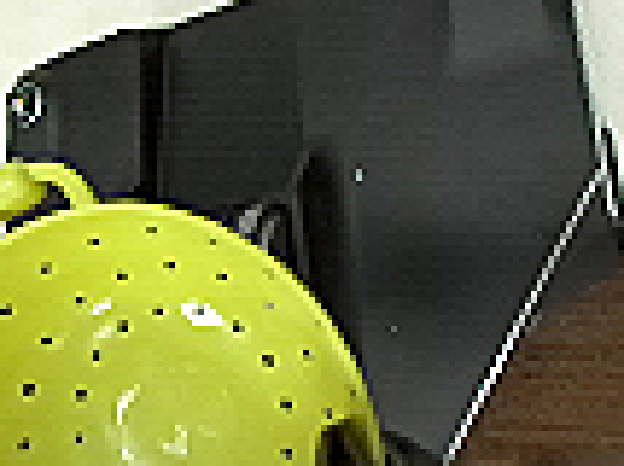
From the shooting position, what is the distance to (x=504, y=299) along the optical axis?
1.280 ft

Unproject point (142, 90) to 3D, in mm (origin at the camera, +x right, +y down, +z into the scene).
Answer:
(-189, -160, 573)

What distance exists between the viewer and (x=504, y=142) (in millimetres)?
406

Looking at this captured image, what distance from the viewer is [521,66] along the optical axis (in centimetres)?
40.7

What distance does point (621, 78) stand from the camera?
1.847 ft

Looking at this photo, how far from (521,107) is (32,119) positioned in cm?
55.4

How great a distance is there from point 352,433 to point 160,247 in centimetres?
6.3

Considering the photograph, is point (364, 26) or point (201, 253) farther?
point (364, 26)

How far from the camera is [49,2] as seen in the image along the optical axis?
0.931m

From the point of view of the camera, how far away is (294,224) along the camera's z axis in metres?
0.413

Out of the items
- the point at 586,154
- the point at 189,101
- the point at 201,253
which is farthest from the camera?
the point at 189,101

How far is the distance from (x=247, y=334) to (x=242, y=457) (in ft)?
0.101

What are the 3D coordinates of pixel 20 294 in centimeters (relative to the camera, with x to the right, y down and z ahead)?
(-7.1, 1.5, 12.4)

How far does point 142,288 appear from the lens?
0.449 feet

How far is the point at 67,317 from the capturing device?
132mm

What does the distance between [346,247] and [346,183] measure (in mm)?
55

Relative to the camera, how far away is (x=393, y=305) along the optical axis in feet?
1.382

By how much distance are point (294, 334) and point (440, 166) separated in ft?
1.048

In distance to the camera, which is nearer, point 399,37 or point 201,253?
point 201,253

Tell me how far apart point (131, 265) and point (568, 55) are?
37.6 centimetres

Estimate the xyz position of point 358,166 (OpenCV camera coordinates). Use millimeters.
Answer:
(39, -57, 445)

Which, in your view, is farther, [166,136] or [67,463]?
[166,136]

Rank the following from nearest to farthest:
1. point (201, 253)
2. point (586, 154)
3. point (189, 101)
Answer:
point (201, 253)
point (586, 154)
point (189, 101)
